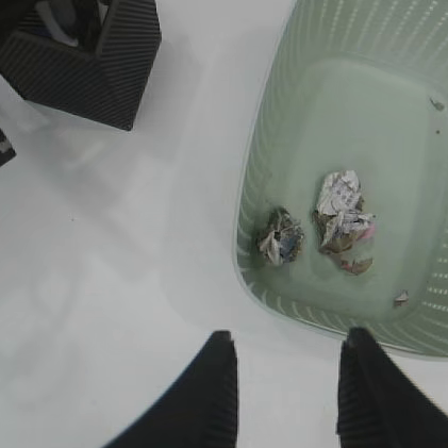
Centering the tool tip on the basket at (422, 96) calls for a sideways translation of 105 millimeters right.
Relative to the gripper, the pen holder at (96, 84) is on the left.
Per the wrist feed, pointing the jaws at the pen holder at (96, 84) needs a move up.
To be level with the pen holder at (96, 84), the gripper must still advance 189 millimeters.
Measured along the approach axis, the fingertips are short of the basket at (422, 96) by 287 millimeters.
